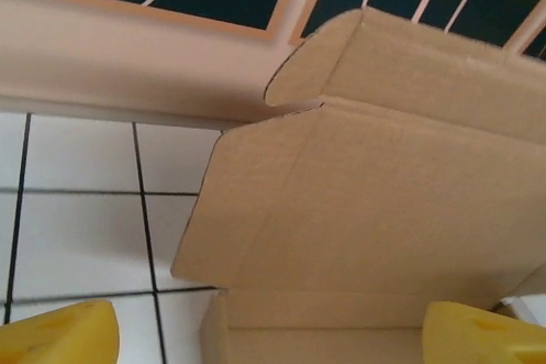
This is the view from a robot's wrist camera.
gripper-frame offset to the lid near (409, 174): Right: 8 cm / down: 5 cm / forward: 16 cm.
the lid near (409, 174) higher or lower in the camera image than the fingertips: Higher.
